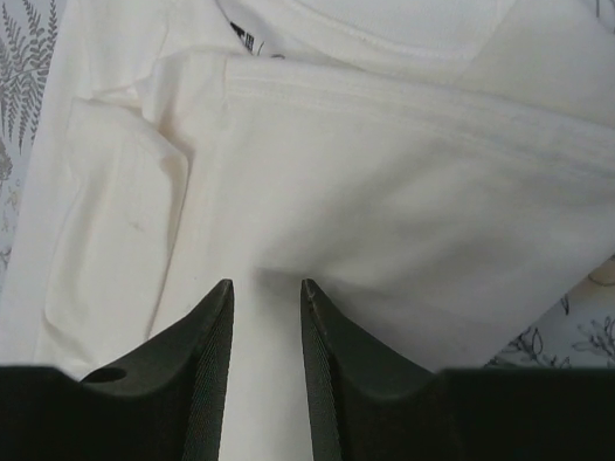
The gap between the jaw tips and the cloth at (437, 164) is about 65 millimetres.
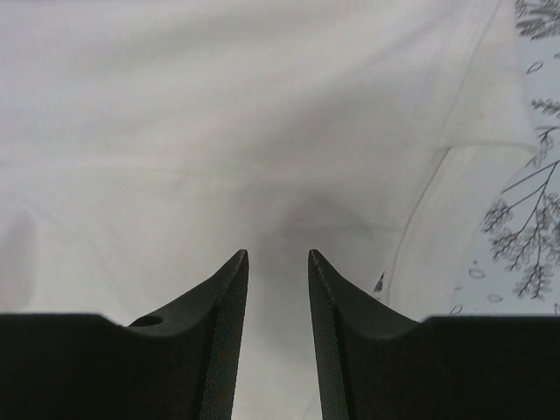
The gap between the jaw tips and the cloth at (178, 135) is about 76 millimetres.
